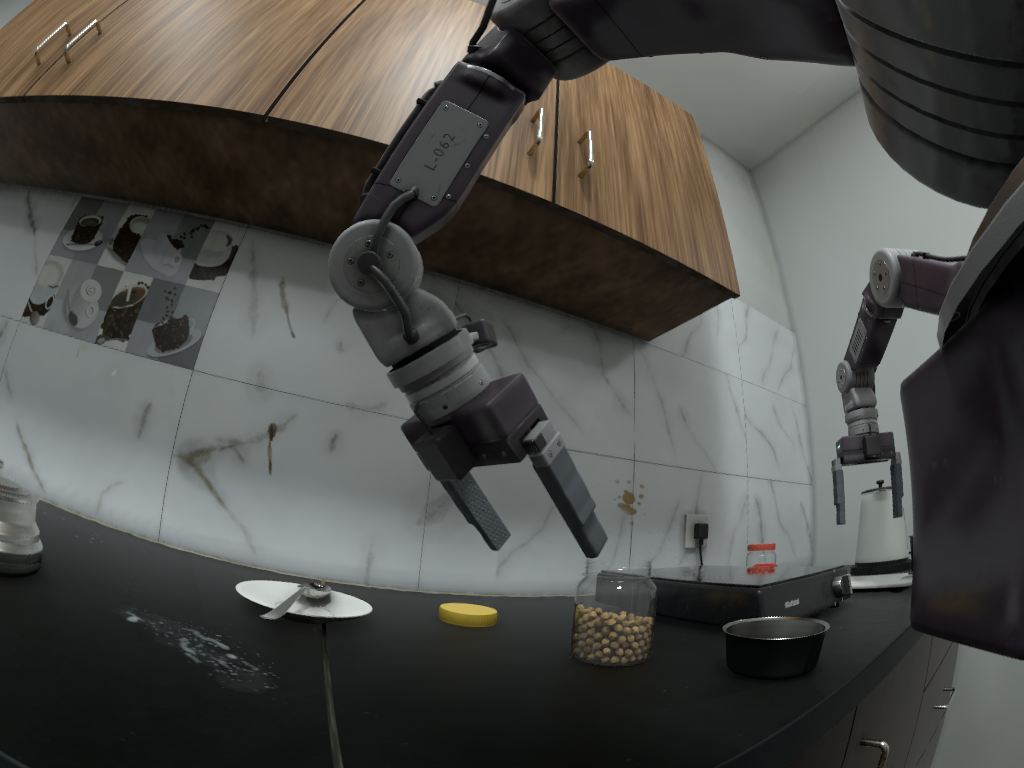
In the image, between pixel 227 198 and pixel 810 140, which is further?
pixel 810 140

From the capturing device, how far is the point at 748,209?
5.251 ft

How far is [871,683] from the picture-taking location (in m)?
0.215

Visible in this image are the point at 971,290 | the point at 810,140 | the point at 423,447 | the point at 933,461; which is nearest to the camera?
the point at 971,290

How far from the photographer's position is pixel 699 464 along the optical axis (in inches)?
39.79

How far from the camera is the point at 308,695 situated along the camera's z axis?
0.192 metres

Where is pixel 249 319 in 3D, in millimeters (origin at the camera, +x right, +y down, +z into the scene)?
(-462, -114, 653)

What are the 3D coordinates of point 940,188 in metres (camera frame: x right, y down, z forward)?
(0.162, -0.074, 0.091)

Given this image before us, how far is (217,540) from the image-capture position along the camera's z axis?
538 millimetres

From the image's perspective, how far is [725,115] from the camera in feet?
4.915

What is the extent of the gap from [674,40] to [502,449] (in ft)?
0.929

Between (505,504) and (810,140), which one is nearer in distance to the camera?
(505,504)

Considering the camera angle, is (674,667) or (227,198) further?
(227,198)

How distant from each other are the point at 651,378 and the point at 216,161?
1.025m

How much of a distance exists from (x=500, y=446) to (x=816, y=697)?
30.0 centimetres

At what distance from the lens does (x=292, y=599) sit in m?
0.335

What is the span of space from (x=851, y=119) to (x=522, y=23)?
1965 millimetres

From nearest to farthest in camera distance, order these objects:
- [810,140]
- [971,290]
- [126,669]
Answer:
[971,290], [126,669], [810,140]

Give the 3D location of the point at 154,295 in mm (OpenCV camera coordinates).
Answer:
(-649, -161, 577)

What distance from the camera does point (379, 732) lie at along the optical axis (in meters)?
0.168

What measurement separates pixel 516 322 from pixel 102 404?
82.5 cm

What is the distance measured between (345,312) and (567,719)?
2.335ft

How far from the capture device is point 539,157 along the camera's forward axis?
2.077ft
